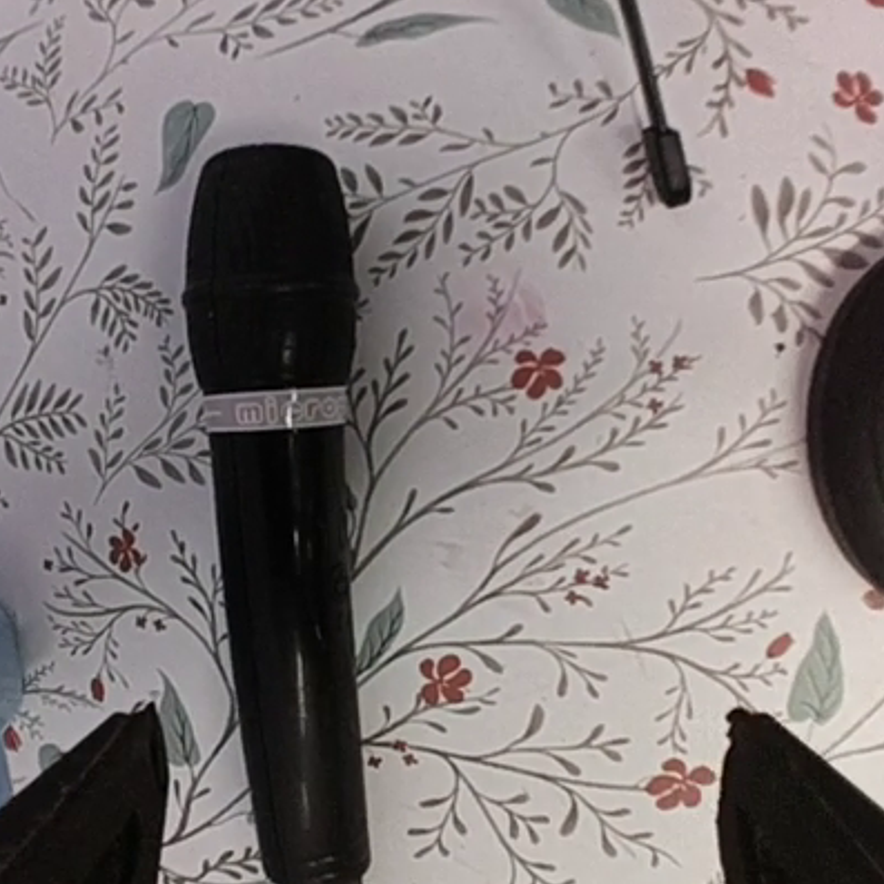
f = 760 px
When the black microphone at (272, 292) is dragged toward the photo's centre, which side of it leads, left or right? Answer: right
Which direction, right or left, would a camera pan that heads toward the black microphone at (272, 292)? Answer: left
